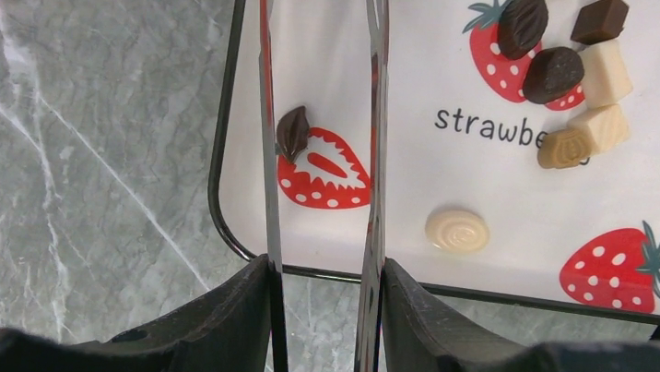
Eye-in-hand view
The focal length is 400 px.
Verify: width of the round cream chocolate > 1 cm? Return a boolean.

True

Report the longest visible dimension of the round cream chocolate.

3.9 cm.

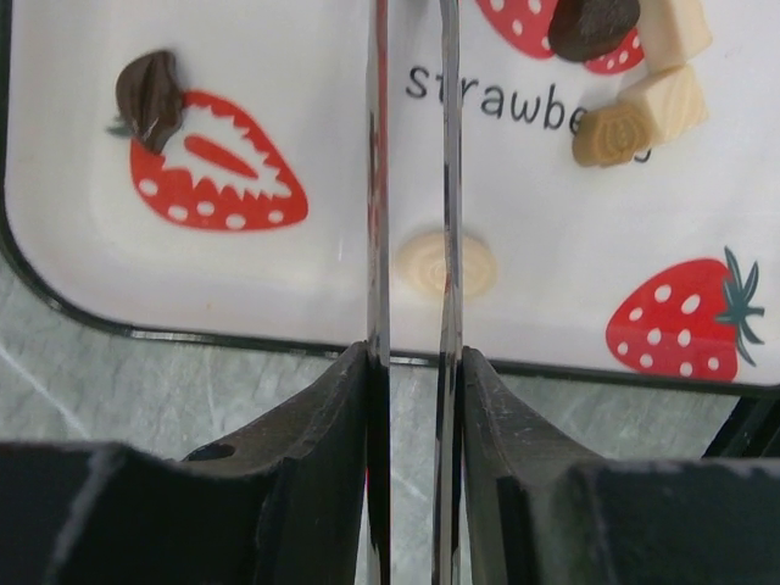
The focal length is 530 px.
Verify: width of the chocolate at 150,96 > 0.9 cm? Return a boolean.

True

